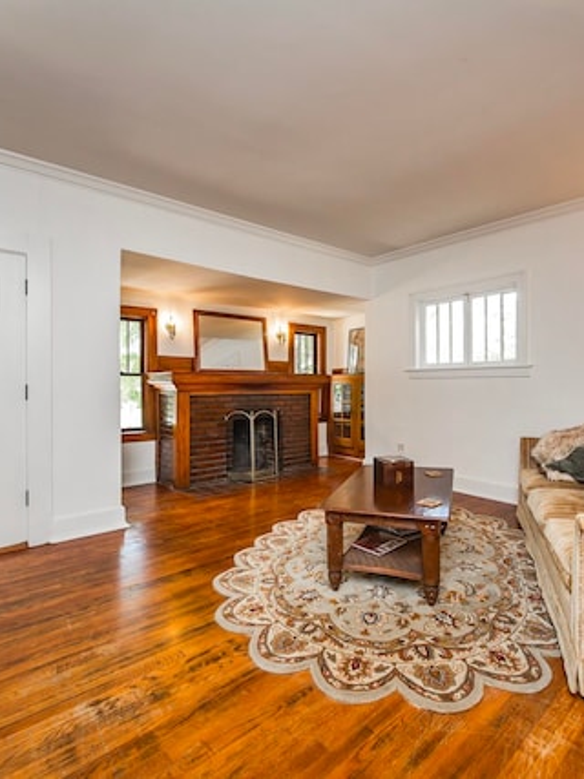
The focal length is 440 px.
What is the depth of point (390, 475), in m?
2.77
